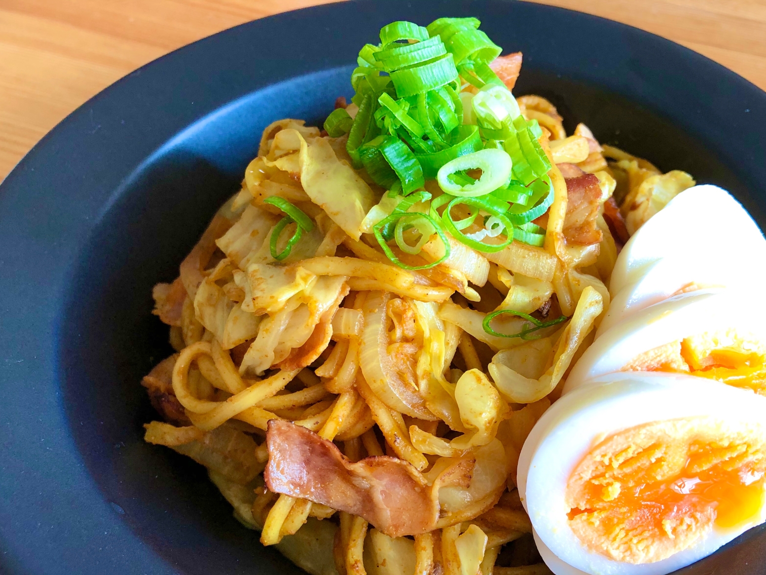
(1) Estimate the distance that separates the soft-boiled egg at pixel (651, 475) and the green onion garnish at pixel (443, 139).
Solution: 8.1 centimeters
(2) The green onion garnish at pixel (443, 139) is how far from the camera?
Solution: 18.0 centimeters
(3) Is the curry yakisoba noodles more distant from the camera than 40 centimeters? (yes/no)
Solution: no
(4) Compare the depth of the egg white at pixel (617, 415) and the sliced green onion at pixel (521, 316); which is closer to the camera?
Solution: the egg white
